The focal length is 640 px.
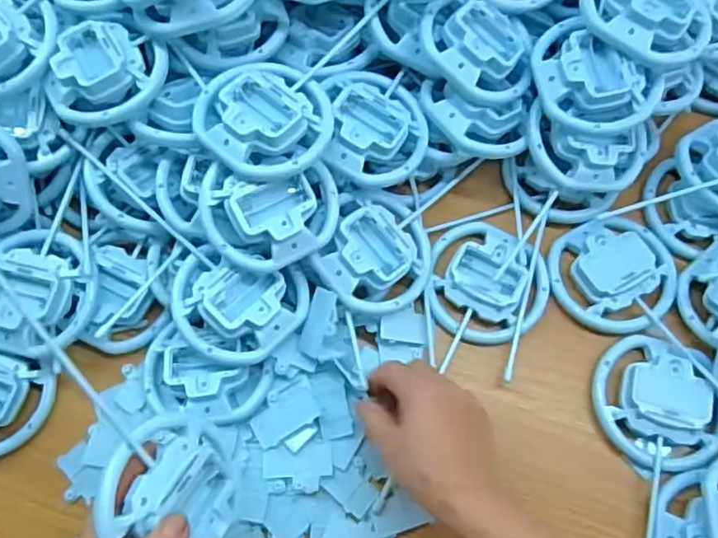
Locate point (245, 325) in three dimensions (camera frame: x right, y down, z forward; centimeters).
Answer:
(-8.6, 4.2, 48.4)

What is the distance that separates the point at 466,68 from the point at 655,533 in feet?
1.249

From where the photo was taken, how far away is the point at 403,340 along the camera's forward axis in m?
0.524

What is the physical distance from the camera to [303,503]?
487 millimetres

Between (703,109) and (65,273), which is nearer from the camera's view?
(65,273)

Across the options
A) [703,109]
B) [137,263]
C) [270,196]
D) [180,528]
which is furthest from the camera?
[703,109]

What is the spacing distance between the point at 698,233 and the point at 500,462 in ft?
0.879

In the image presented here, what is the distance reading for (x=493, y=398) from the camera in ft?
1.712

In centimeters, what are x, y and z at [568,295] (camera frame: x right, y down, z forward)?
(17.7, 2.2, 53.9)

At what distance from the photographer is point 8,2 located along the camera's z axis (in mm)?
504

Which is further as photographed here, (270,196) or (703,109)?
(703,109)

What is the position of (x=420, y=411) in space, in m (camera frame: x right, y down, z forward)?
(0.040, 0.094, 0.425)

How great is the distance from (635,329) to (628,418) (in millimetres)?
75

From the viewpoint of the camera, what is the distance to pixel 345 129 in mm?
505

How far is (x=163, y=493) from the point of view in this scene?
0.383 meters

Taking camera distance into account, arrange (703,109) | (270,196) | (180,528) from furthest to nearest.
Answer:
(703,109) > (270,196) > (180,528)

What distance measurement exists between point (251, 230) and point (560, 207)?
27.9cm

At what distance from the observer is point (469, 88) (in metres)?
0.505

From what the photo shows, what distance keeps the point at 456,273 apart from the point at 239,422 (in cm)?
21.1

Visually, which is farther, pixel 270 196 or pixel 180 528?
pixel 270 196

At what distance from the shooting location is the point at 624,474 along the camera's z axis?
510 mm

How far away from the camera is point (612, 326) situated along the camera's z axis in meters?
0.534

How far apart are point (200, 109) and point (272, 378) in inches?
8.50
